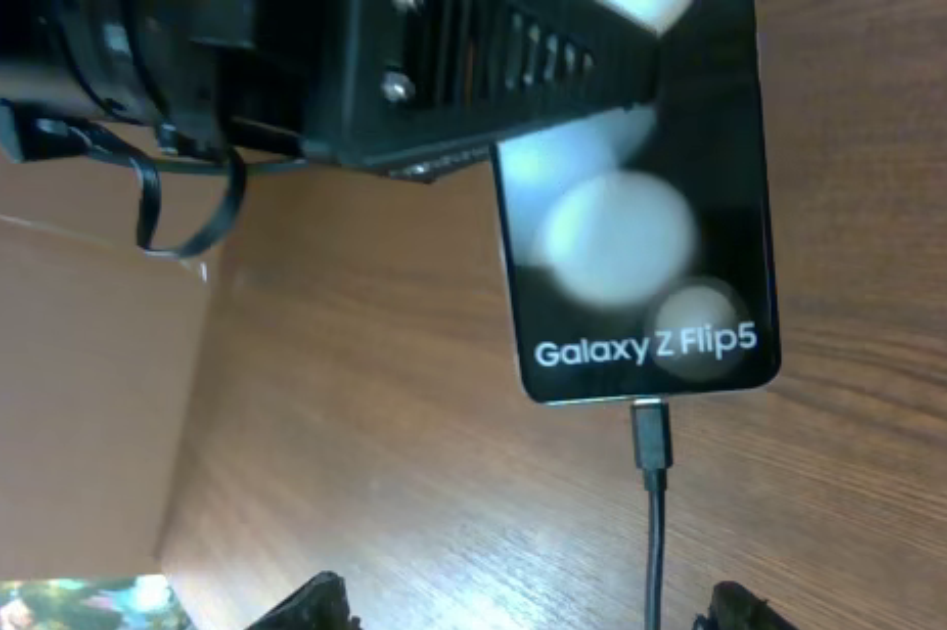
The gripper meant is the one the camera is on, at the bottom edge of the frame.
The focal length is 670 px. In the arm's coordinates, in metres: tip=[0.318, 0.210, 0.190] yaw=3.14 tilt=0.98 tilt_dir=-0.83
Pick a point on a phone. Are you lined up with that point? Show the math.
Phone: at (630, 187)
Where the gripper would land, going straight down: (939, 558)
Offset right in the picture ≈ -0.022 m
Offset up in the picture ≈ 0.096 m
Picture right, in the arm's axes = (cos(yaw), sin(yaw)) = (cos(3.14), sin(3.14)) = (-1.000, 0.002)
Picture up, in the arm's axes = (-sin(yaw), cos(yaw)) = (-0.002, -1.000)
Move = offset right × picture right + offset up × picture up = -0.022 × (-1.000, 0.002) + 0.096 × (-0.002, -1.000) = (0.022, -0.096) m
Goal = tip + move = (0.318, 0.210) + (0.022, -0.096) = (0.340, 0.114) m
Distance to move = √(0.022² + (-0.096)²) = 0.098 m
Lined up (within 0.02 m)? 0.098 ≥ 0.02, so no
